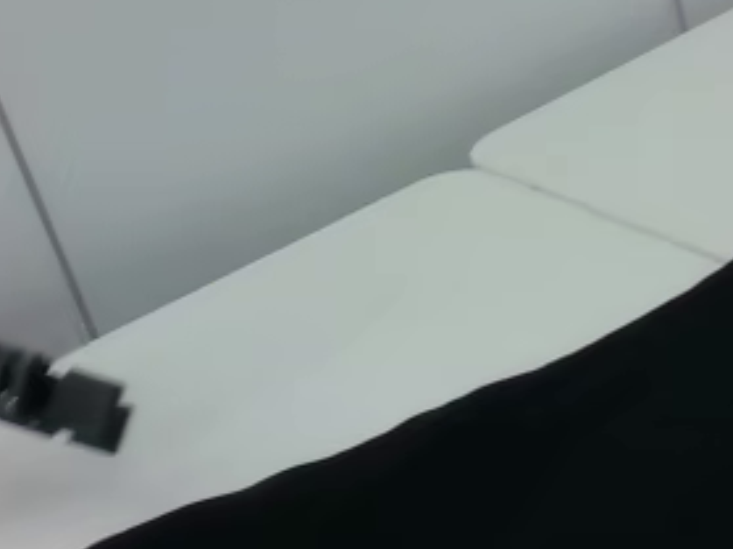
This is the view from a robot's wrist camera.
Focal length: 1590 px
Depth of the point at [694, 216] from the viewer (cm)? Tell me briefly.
70.0cm, roughly.
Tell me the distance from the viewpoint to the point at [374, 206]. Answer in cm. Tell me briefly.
Depth: 82.1cm.
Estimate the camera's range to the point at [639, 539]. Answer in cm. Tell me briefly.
Close to 50.7cm.
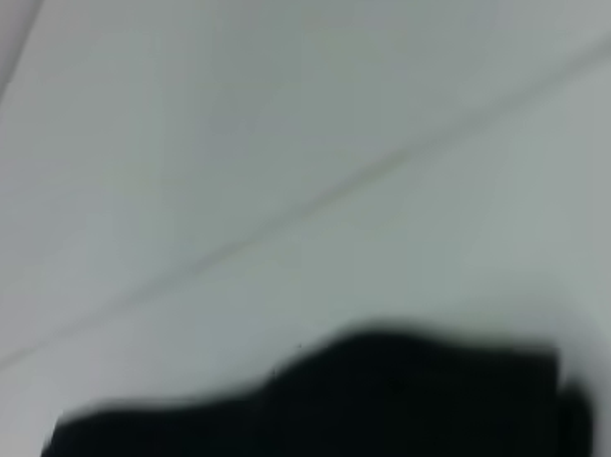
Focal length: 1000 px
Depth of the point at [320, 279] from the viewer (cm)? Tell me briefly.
43.1cm, roughly.
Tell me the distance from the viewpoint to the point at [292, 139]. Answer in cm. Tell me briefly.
Depth: 51.3cm.
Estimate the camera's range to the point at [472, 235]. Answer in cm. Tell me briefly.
Close to 37.0cm.
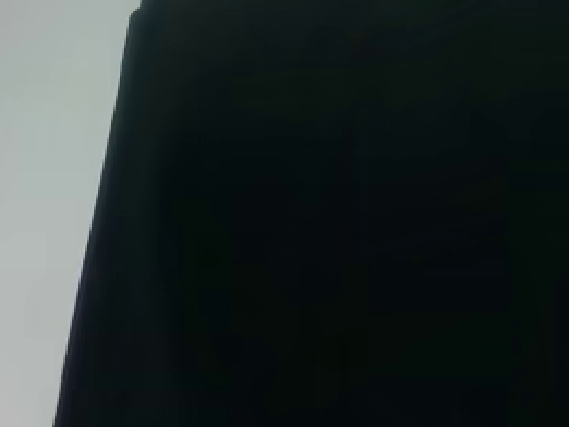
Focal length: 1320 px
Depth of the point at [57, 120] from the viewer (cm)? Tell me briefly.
55.6cm, roughly.
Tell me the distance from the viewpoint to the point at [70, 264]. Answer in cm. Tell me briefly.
Depth: 50.2cm.
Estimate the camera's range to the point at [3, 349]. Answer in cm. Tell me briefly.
Close to 52.8cm.
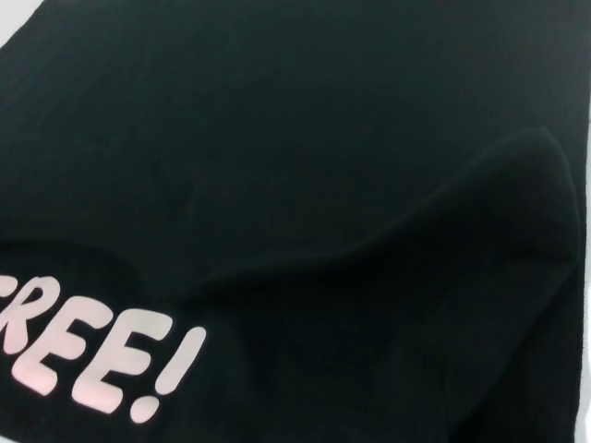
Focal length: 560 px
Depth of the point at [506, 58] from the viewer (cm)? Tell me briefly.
34.7cm, roughly.
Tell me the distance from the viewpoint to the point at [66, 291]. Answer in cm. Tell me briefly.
Depth: 31.0cm.
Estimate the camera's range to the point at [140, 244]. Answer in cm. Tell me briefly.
Close to 32.2cm.
